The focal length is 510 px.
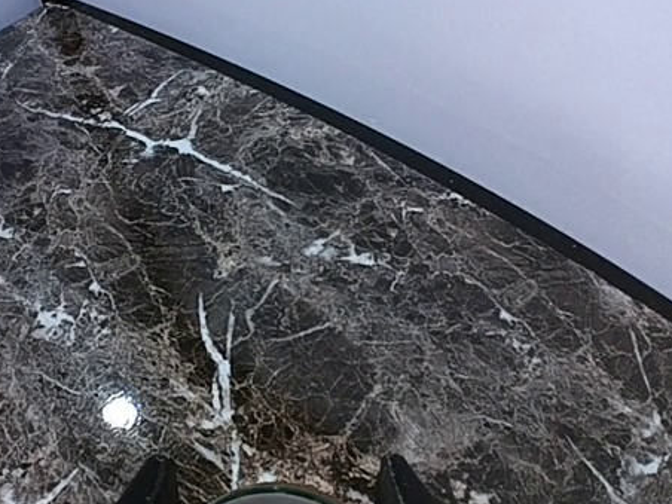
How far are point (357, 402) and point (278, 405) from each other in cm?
4.1

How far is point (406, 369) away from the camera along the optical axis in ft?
0.896

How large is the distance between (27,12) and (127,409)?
22.61 inches

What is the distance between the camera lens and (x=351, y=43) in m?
0.356

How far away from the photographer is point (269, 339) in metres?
0.279

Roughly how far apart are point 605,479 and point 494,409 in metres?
0.079

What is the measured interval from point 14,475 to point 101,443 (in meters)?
0.056

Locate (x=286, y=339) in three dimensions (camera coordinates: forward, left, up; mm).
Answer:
(280, 27, -49)

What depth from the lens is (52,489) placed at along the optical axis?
0.217m

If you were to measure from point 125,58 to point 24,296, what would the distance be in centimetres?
26.0

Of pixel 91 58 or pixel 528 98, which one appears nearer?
pixel 528 98

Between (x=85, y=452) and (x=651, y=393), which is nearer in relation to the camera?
(x=85, y=452)

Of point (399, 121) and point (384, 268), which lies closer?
point (384, 268)

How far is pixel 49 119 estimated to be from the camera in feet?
1.236

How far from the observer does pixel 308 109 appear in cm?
41.7

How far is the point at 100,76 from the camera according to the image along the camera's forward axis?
413 mm

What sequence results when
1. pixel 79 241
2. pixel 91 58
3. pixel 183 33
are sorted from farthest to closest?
pixel 183 33, pixel 91 58, pixel 79 241

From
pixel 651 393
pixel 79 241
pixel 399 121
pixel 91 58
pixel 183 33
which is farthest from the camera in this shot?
pixel 183 33

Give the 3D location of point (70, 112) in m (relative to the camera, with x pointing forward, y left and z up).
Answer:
(0.382, 0.226, 0.119)

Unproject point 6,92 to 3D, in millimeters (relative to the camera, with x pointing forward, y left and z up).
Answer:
(399, 314, 152)

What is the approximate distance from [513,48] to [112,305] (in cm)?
28.9

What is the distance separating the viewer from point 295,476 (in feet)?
0.777

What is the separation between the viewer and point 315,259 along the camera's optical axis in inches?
12.26
